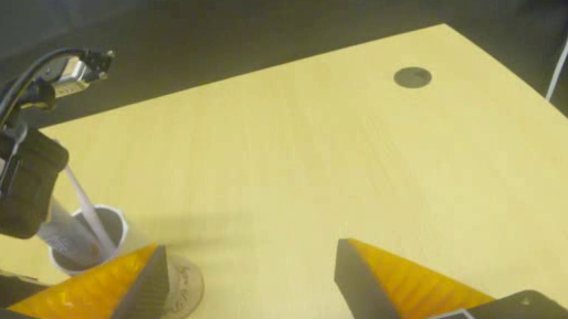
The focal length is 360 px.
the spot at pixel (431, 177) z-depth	0.355 metres.
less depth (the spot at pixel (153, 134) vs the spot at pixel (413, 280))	The spot at pixel (413, 280).
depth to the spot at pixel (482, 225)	0.295 metres.
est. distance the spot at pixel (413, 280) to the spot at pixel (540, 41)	0.709 metres.
